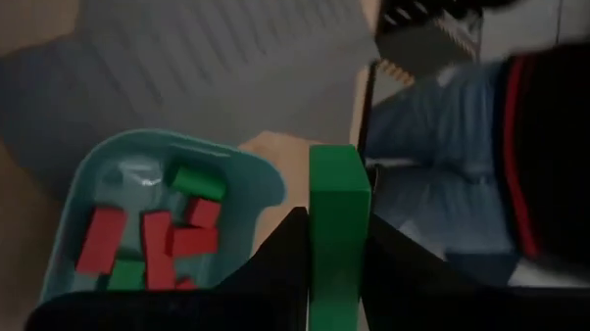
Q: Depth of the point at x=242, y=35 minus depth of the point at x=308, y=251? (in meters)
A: Around 0.344 m deeper.
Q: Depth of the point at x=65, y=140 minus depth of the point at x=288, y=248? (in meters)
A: Around 0.245 m deeper.
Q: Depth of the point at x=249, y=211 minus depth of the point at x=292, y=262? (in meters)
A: Around 0.302 m deeper.
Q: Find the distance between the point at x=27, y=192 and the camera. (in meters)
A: The depth is 0.303 m.
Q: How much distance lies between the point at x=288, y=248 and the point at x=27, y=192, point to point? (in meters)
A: Straight line: 0.339 m.
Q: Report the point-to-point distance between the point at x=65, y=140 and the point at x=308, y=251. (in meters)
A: About 0.334 m, straight-line.
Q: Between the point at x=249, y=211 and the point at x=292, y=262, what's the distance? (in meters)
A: Estimated: 0.308 m.
